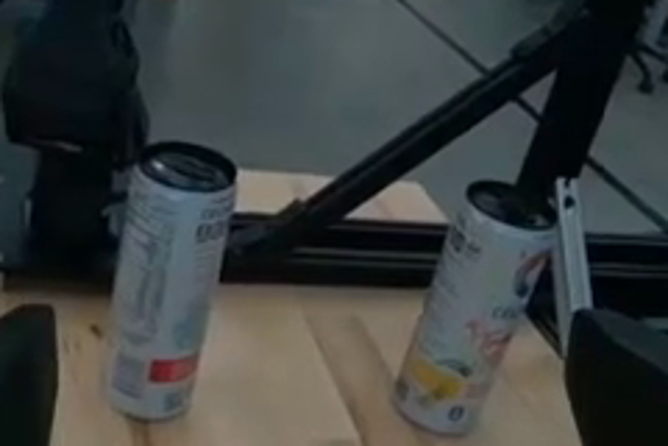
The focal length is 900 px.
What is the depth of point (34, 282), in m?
0.629
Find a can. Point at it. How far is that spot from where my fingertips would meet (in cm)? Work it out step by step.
Where the fingertips would meet: pixel (337, 359), depth ≈ 11.0 cm
Can: pixel (182, 179), depth ≈ 46.6 cm
Forward = object depth - fingertip depth = 46.6 - 11.0 = 35.6 cm
Right of the fingertips ≈ -4.7 cm
Down from the fingertips ≈ -3.0 cm
Total distance = √(forward² + right² + down²) = √(35.6² + (-4.7)² + (-3.0)²) = 36.0 cm
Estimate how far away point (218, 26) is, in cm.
394.4
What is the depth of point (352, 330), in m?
0.660
